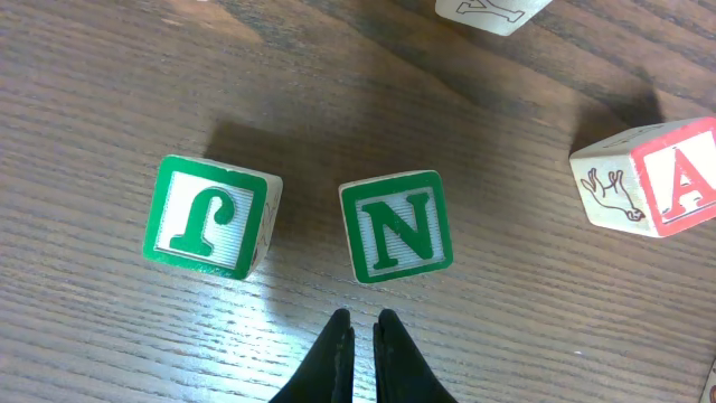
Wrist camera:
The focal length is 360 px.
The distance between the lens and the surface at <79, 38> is 12 cm.
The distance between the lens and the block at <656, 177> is 11 cm.
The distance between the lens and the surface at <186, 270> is 13 cm.
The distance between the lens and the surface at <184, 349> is 13 cm.
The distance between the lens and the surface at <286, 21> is 13 cm.
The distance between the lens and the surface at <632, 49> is 14 cm.
